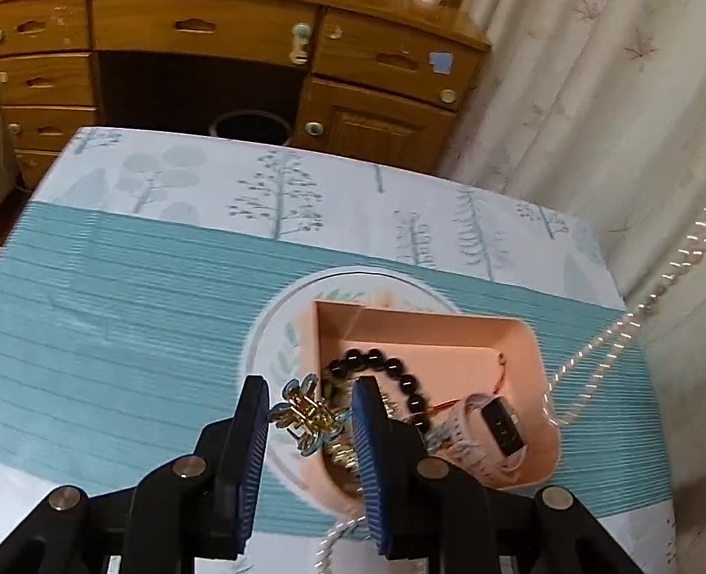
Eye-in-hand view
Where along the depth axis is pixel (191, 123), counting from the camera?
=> Maybe 107 cm.
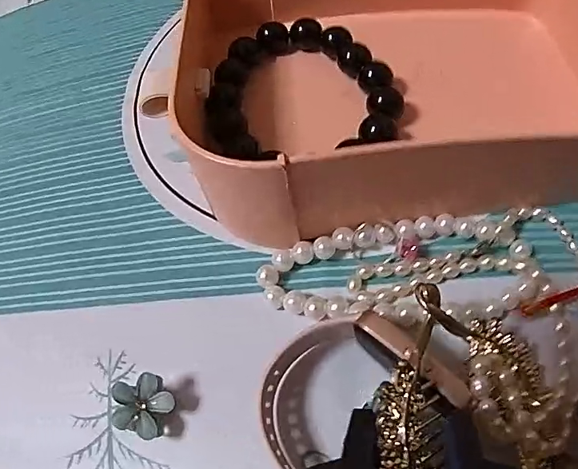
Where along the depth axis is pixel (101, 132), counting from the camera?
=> Maybe 22 cm.
